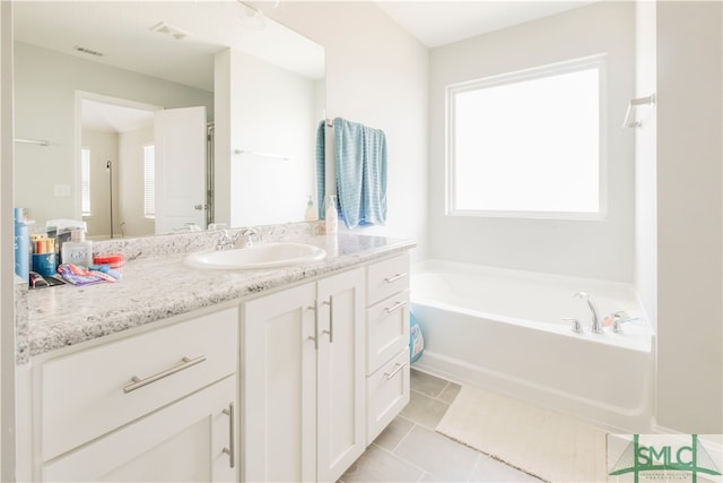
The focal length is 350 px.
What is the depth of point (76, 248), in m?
1.071
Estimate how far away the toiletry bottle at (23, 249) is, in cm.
75.1
